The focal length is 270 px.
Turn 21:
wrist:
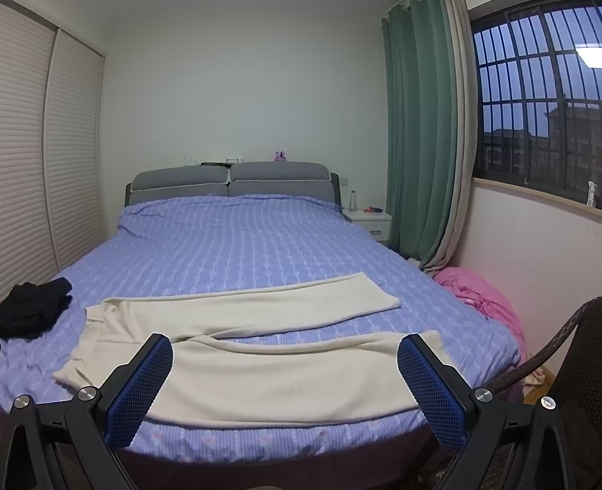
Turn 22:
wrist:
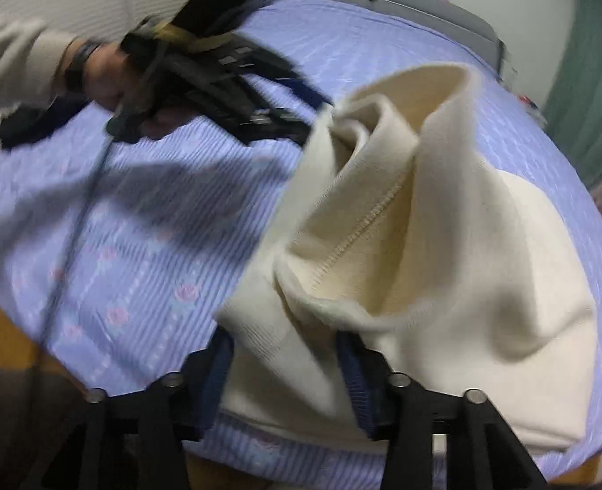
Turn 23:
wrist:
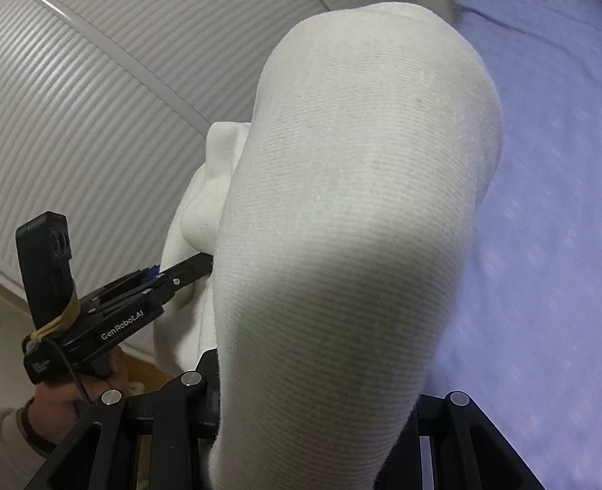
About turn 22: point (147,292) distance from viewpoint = 0.2 meters.
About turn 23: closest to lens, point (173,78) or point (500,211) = Point (500,211).
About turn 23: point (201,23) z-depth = 0.7 meters.
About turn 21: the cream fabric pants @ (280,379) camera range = 0.5 meters.
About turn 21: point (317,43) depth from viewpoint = 2.3 meters.
